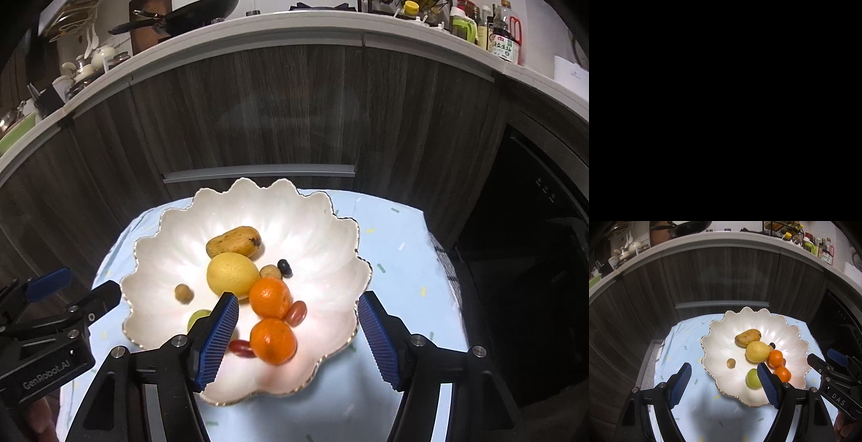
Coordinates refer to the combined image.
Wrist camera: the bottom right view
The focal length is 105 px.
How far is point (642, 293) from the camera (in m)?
0.47
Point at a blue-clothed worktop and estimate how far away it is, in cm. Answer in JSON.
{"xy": [694, 408], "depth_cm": 19.0}
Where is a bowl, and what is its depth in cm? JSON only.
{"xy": [725, 340], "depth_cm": 29.8}
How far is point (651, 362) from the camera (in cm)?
75.7
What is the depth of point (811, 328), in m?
0.60
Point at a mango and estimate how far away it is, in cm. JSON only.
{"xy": [747, 337], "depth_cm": 27.6}
